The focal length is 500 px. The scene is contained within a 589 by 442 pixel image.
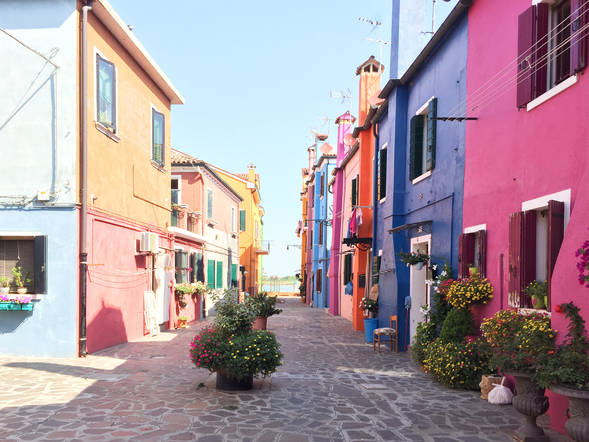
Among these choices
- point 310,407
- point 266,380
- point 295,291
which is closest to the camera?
point 310,407

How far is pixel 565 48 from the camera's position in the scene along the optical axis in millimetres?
6039

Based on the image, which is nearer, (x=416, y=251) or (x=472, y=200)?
(x=472, y=200)

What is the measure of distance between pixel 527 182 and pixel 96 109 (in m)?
8.51

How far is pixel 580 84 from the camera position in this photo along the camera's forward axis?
17.7 feet

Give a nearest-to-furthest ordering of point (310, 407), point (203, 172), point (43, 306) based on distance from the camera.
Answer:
point (310, 407)
point (43, 306)
point (203, 172)

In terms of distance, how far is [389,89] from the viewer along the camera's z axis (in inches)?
508

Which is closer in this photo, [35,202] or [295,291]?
[35,202]

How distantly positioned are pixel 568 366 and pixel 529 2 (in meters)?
4.74

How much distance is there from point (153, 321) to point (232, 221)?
14241mm

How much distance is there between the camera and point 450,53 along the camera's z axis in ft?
31.3

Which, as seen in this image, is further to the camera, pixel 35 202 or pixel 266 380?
pixel 35 202

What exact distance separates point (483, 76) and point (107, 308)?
901 centimetres

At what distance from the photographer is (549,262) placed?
577 centimetres

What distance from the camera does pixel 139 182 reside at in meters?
13.2

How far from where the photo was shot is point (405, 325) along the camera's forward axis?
1180 centimetres

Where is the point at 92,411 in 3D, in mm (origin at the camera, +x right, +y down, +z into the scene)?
(-2527, 2384, 6234)

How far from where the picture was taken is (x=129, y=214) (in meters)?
12.5

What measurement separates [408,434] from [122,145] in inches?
372

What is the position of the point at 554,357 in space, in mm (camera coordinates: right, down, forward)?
(2500, 1312, 4773)

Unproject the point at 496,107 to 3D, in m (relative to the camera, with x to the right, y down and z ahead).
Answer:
(3.05, -1.72, 7.53)

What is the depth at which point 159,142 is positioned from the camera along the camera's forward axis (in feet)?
48.4

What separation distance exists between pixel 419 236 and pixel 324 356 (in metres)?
3.39
